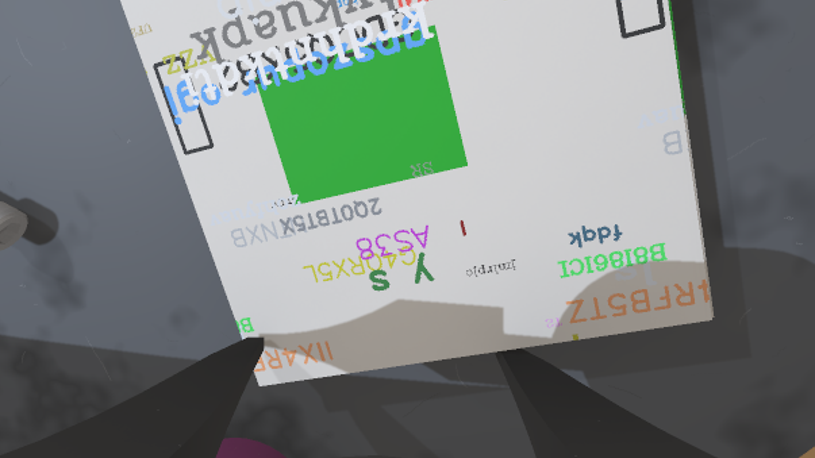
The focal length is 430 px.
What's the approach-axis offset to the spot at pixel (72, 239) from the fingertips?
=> About 0.9 in, forward only.
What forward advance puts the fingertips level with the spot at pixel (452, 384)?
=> Estimated 0.5 in.
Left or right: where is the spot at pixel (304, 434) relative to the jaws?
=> Should be left.
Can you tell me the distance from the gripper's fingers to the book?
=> The gap is 3.1 in.
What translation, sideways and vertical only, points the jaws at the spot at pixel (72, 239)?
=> Shift 4.3 in to the left and 1.0 in up.
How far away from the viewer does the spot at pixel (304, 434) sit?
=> The spot at pixel (304, 434) sits about 6.2 in away.
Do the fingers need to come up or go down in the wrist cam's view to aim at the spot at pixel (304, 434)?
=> Down, toward the spot at pixel (304, 434).
